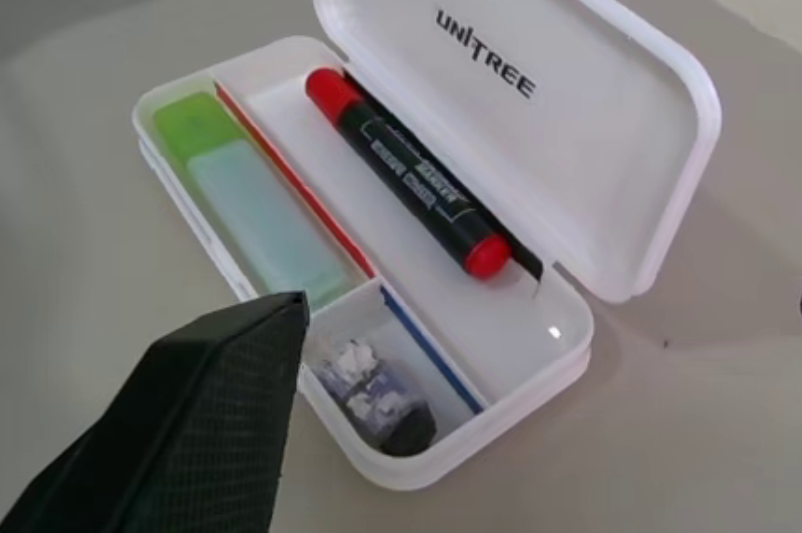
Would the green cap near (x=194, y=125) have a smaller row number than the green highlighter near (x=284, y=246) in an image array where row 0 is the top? yes
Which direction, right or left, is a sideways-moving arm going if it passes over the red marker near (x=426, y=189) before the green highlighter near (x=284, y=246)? left
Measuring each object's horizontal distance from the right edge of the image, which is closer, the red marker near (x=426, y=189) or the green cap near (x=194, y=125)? the red marker
